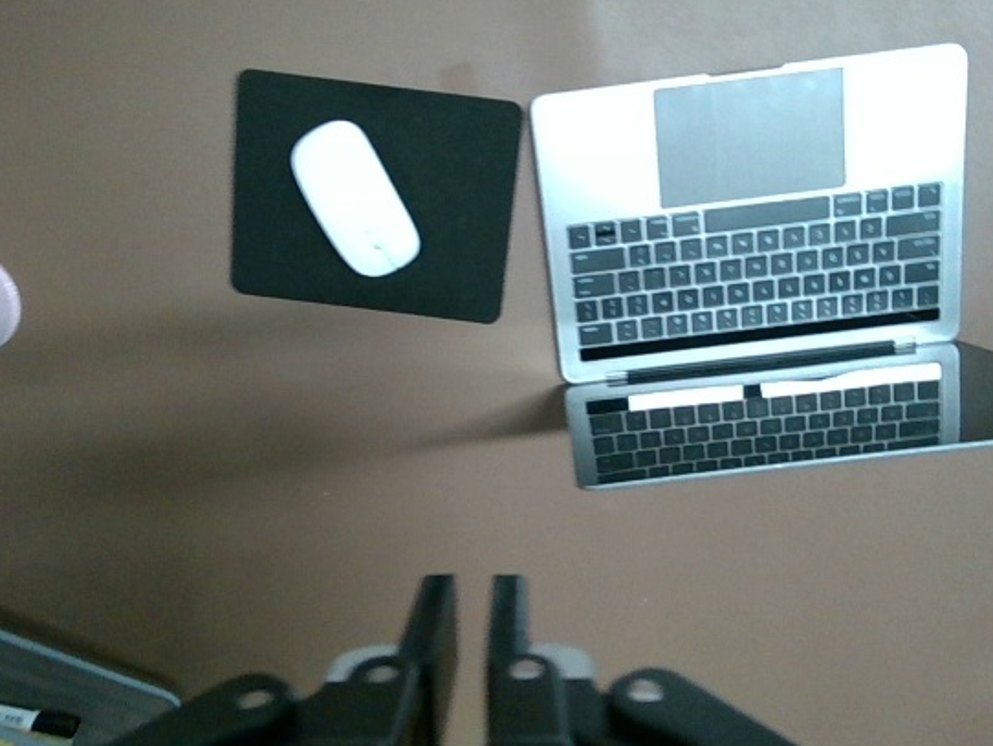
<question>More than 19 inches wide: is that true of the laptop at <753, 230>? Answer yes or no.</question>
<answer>No</answer>
